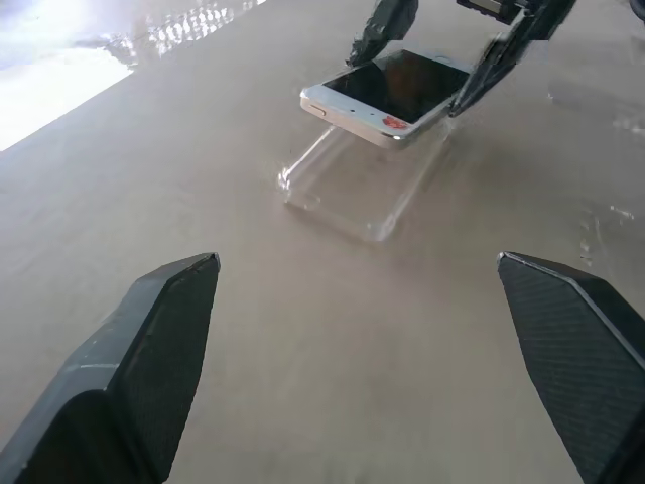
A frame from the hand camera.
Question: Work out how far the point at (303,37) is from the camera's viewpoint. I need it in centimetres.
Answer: It's 31.1 cm away.

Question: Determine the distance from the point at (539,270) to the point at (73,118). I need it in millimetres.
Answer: Around 242 mm, point to point.

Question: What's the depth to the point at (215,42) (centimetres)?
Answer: The depth is 29.2 cm.

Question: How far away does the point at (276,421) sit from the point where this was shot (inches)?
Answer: 5.1 in.

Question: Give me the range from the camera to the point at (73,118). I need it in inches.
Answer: That's 8.7 in.

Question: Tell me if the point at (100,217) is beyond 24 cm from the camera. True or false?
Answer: false

